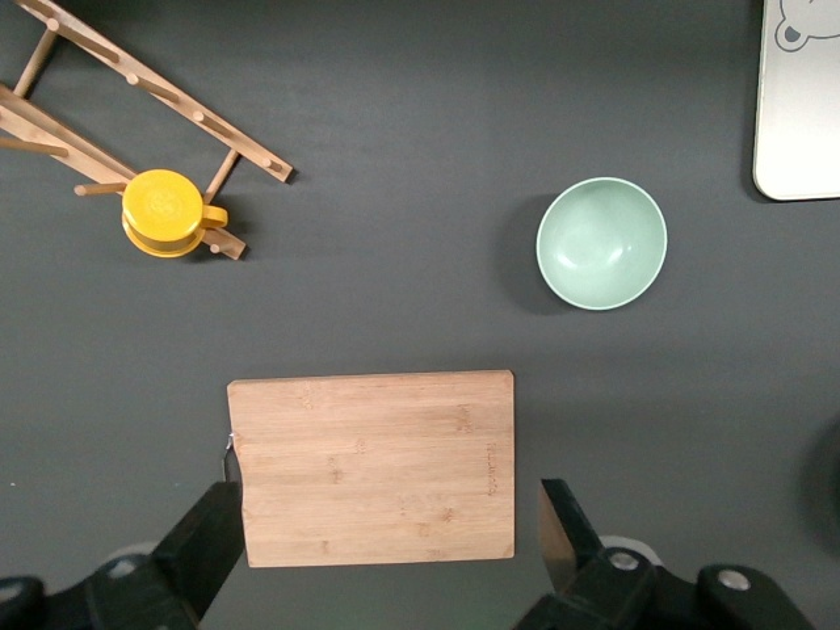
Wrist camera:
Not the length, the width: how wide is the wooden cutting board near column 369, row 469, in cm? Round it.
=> 32
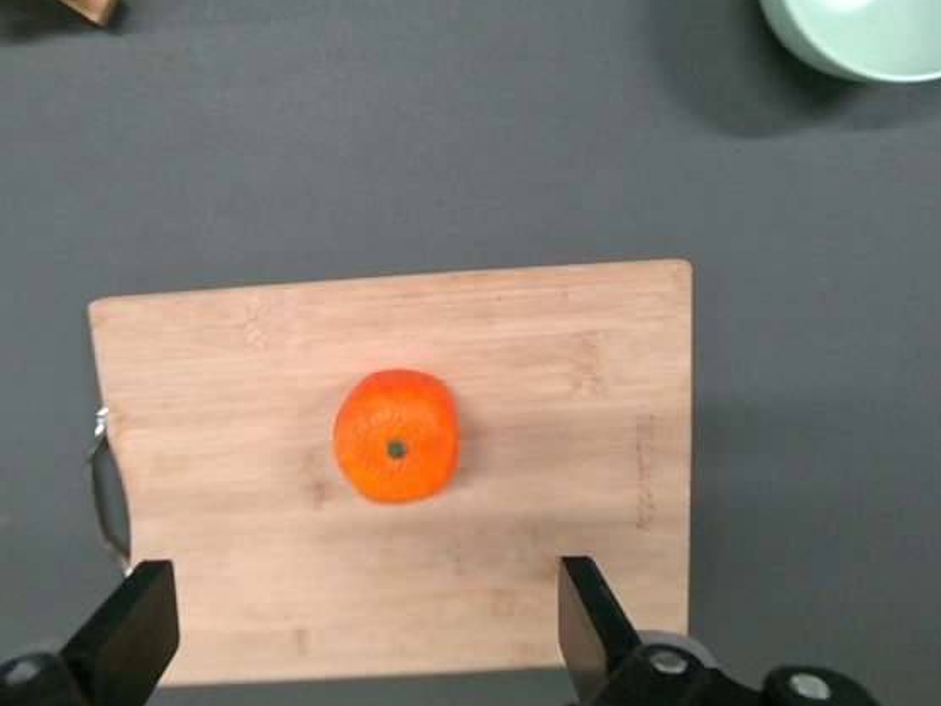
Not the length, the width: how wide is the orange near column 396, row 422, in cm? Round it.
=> 6
